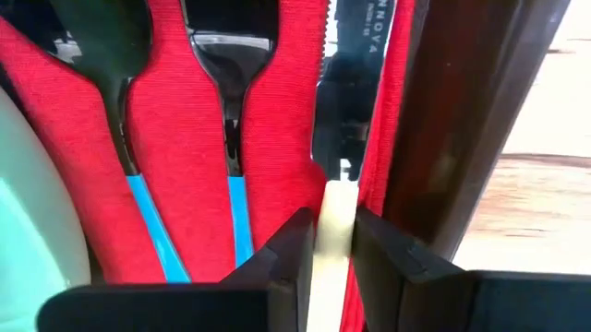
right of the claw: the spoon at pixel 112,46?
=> Nope
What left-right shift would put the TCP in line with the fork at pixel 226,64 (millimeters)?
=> Left 31 mm
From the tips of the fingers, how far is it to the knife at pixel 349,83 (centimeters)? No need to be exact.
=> 5 cm
